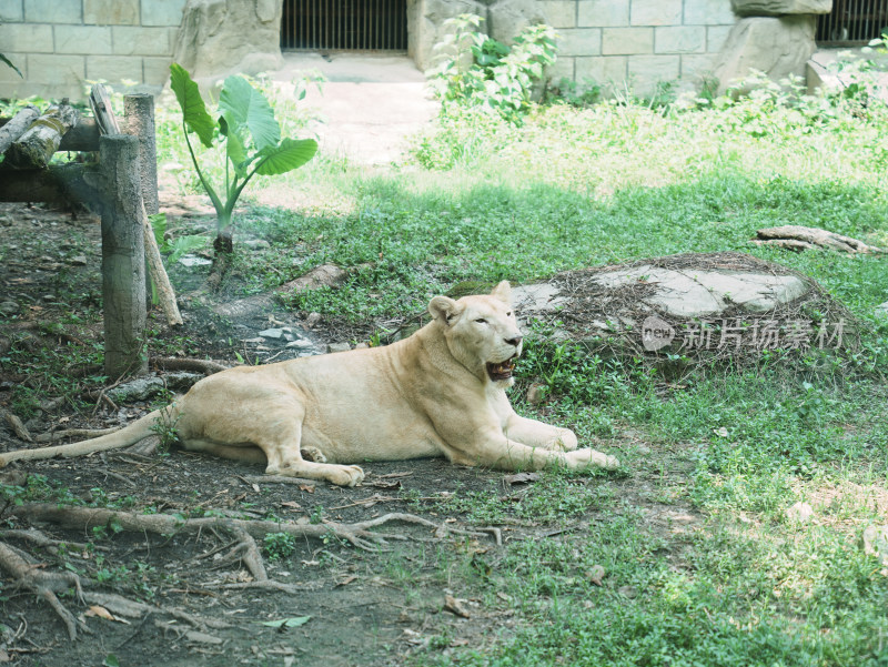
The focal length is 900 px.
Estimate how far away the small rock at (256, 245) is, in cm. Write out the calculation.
Endpoints: (243, 245), (269, 244)
True size ≈ 27.2 cm
Size in pixels = √((269 − 243)² + (245 − 244)²) = 26 px
Distance from the camera = focal length × true size / size in pixels = 900 × 27.2 / 26 = 941.5 cm
